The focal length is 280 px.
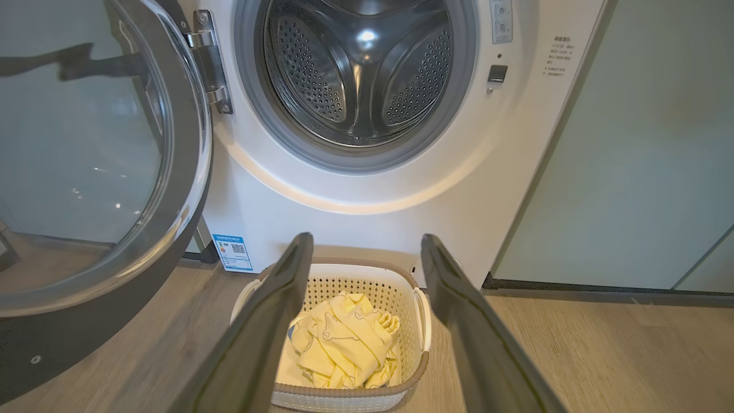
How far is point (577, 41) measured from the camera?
0.328 m

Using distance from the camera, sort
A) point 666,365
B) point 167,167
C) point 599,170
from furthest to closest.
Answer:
point 666,365 > point 599,170 > point 167,167

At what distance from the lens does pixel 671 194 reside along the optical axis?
0.447m

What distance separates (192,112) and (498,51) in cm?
37.3

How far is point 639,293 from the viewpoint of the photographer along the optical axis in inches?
24.45

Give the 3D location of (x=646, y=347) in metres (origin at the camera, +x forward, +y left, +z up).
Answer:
(0.571, -0.604, -0.312)

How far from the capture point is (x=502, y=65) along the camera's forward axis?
36.8cm

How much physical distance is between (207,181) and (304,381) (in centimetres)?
35.3

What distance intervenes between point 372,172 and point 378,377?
336mm

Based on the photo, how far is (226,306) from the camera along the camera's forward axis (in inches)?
24.91

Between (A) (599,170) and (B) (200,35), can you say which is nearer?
(B) (200,35)

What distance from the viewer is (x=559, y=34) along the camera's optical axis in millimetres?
326

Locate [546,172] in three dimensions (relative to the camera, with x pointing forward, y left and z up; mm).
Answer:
(440, -285, 47)

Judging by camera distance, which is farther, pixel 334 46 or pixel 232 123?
pixel 232 123

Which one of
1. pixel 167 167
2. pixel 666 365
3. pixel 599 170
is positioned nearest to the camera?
pixel 167 167

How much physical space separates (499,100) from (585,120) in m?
0.124

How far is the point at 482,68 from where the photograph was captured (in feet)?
1.226

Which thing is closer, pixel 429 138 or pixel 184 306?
pixel 429 138

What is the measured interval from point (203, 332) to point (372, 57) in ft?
2.031

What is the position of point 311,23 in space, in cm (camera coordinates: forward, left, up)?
(36.0, 7.0, 23.2)

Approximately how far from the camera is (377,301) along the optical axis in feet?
1.802

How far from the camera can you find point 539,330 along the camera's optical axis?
0.599 meters

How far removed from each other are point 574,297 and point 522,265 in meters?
0.226
